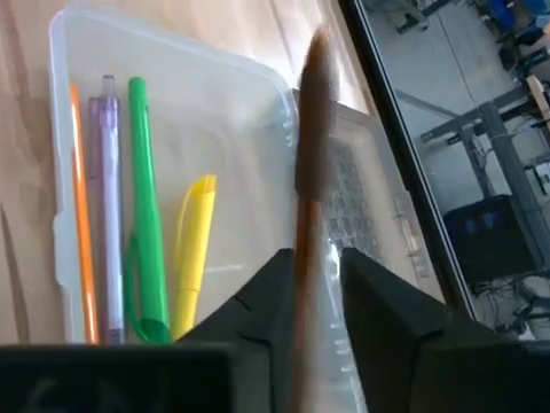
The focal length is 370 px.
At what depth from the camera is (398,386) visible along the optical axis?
6.8 cm

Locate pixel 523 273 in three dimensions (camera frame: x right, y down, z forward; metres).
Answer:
(1.493, 0.403, 2.161)

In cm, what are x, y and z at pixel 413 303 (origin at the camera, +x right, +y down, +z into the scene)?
(2.7, 1.9, 7.2)

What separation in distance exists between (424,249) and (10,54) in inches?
12.10

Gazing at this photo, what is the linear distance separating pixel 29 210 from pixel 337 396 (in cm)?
17.1

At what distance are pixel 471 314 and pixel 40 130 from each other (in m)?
0.378

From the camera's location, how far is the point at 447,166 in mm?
2841

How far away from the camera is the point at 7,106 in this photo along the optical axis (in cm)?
17.0

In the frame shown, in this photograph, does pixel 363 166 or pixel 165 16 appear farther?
pixel 363 166

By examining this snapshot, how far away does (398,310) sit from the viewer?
68 mm

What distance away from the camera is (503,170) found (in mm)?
2418

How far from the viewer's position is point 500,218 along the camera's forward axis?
223.4 centimetres

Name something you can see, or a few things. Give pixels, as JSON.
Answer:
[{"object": "brown pencil", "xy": [314, 150]}]

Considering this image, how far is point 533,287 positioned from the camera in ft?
8.650

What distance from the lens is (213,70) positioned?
0.791 feet

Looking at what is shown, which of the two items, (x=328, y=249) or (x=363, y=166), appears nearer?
(x=328, y=249)

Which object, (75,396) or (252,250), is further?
(252,250)

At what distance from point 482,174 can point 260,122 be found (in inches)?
111.82
